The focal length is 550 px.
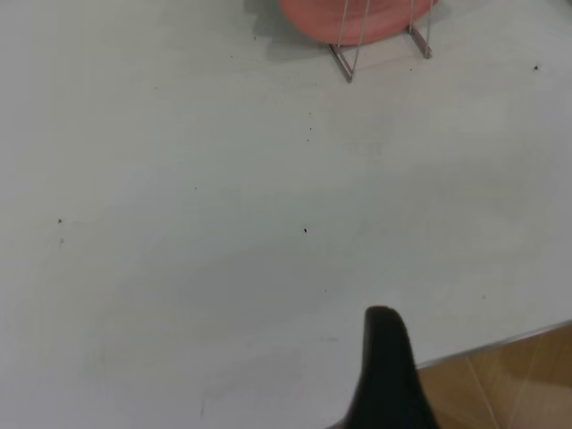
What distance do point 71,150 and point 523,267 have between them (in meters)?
0.409

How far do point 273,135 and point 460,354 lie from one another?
251 mm

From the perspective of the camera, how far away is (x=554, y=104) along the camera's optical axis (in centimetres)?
51.6

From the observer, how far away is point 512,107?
51.6 centimetres

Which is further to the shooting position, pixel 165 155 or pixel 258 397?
pixel 165 155

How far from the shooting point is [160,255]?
0.461 m

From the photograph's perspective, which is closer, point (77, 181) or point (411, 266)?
point (411, 266)

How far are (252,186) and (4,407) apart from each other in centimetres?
25.9

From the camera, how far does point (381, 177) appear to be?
0.487 m

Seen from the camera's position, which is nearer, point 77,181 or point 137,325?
point 137,325

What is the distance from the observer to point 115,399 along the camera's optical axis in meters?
0.411

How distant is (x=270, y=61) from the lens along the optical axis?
0.553 metres

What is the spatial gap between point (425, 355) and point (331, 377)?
0.074 metres

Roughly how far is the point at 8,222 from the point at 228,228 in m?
0.192

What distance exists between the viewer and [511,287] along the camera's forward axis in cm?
43.8

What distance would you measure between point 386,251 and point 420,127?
0.432ft

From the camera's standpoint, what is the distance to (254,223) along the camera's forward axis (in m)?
0.471

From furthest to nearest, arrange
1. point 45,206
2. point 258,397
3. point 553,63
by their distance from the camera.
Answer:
point 553,63 → point 45,206 → point 258,397

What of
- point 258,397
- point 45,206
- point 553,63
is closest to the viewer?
point 258,397

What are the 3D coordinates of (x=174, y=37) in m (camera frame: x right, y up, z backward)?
(-0.122, 0.190, -0.570)

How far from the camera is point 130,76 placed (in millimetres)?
549

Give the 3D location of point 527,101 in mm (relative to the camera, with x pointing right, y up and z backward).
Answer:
(221, 113, -519)

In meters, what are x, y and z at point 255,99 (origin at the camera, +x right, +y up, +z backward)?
(-0.036, 0.118, -0.532)
